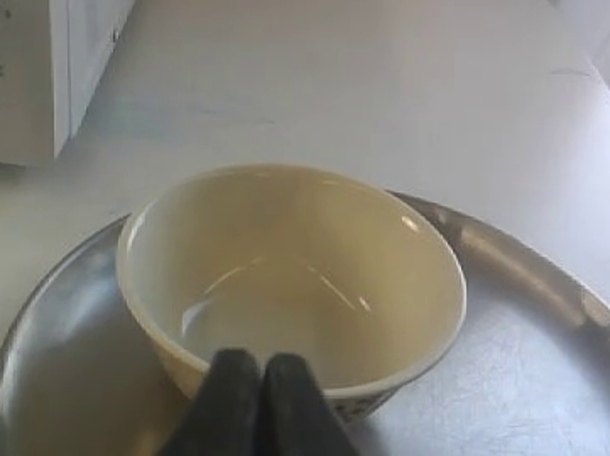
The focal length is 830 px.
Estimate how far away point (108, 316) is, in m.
0.352
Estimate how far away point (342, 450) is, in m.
0.091
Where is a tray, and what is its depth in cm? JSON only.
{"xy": [548, 455], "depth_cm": 32.3}
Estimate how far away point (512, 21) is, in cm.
69.1
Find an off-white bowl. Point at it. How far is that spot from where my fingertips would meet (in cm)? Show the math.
Where the fingertips would meet: at (259, 415), depth ≈ 12.0 cm
Off-white bowl: at (267, 260), depth ≈ 37.5 cm
Forward = object depth - fingertip depth = 37.5 - 12.0 = 25.5 cm
Right of the fingertips ≈ 0.3 cm
Down from the fingertips ≈ -0.2 cm
Straight-line distance = √(forward² + right² + down²) = √(25.5² + 0.3² + (-0.2)²) = 25.5 cm
